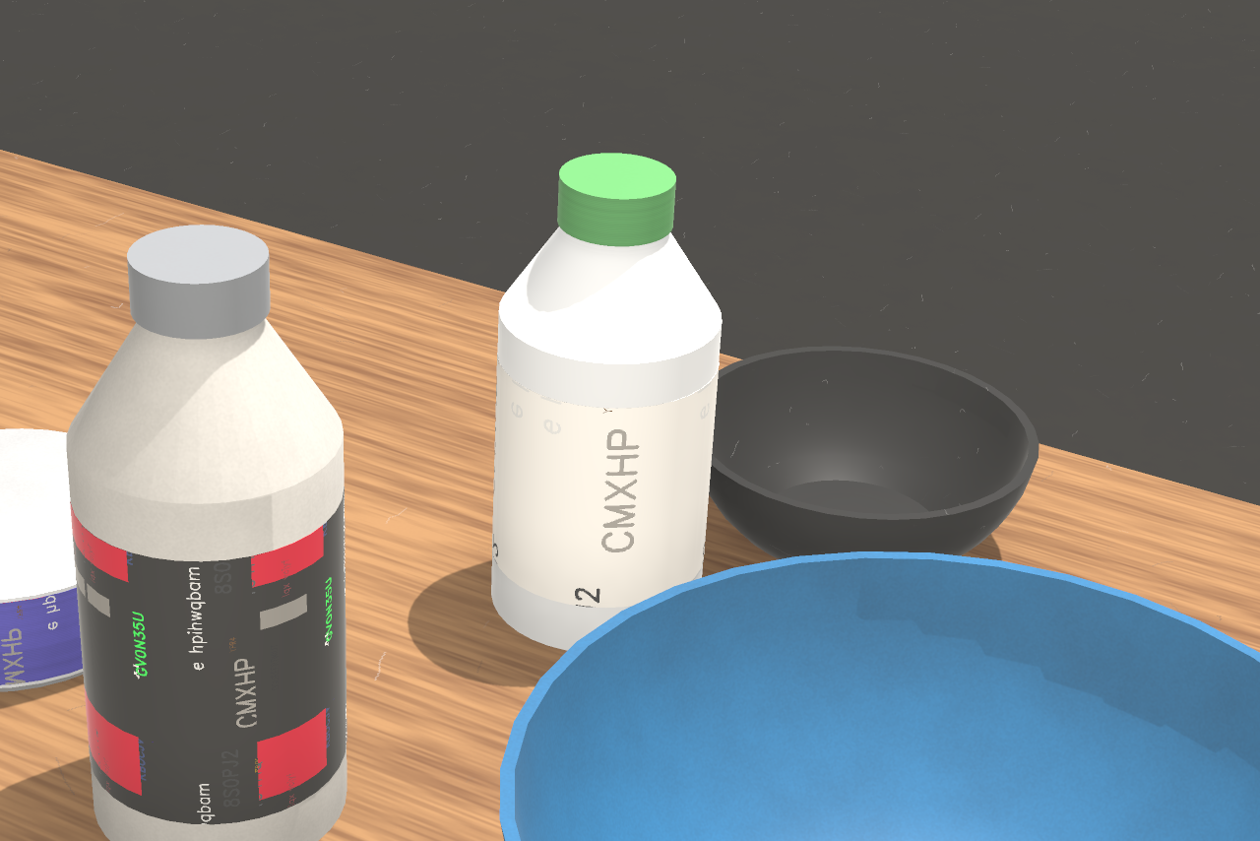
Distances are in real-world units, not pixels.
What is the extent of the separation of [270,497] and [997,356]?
1.76m

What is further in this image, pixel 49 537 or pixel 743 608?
pixel 49 537

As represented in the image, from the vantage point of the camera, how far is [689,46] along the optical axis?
114.78 inches

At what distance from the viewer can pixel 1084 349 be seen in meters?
2.23

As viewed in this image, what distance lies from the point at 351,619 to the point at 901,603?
0.16 m

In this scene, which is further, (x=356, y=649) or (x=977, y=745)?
(x=356, y=649)

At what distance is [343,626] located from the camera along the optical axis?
0.54 metres

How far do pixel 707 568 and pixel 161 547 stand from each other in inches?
8.30

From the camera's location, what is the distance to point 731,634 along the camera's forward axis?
1.788 feet

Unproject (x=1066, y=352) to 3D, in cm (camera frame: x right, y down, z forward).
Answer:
(41.8, -6.6, 222.2)

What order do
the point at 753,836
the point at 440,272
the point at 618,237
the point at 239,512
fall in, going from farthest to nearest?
1. the point at 440,272
2. the point at 618,237
3. the point at 753,836
4. the point at 239,512

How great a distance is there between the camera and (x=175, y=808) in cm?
53.3

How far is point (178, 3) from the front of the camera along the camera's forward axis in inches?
116.51

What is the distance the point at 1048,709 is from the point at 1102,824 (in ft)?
0.10

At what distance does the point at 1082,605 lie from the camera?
21.49 inches

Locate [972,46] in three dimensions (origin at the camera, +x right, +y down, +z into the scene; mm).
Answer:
(438, -478, 2970)

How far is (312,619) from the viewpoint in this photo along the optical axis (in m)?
0.52
